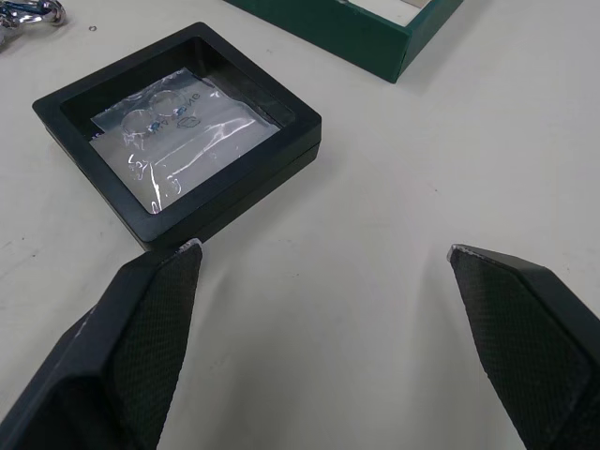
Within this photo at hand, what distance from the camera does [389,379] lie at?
0.099 meters

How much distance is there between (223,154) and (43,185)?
2.39 inches

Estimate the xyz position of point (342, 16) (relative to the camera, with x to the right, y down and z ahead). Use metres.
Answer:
(0.018, -0.088, 0.151)

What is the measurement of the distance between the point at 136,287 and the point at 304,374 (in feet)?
0.173

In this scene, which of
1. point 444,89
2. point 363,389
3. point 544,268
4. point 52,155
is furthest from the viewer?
point 444,89

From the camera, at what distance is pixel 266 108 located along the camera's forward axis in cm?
13.0

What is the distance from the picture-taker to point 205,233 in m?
0.116

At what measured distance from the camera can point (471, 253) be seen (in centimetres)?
9.4

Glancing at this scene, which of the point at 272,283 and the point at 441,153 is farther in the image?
the point at 441,153

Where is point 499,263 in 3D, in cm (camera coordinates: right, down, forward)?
(4.3, 0.8, 8.0)

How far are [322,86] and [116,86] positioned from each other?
0.255 ft

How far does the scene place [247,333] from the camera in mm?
104

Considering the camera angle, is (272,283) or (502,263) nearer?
(502,263)

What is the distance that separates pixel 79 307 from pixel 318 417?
74 millimetres

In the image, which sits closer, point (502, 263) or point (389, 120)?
point (502, 263)

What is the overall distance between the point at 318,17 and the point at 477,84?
7.4cm

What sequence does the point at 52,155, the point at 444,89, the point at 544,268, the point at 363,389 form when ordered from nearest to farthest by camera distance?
the point at 544,268 < the point at 363,389 < the point at 52,155 < the point at 444,89

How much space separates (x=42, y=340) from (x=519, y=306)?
0.119 meters

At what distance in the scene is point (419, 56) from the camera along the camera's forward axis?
0.161m

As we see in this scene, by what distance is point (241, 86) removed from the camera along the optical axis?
0.136m

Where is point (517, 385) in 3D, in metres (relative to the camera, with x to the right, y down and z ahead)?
(0.043, 0.031, 0.072)

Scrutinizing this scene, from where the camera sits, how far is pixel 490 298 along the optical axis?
83 millimetres

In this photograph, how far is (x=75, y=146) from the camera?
0.114 meters
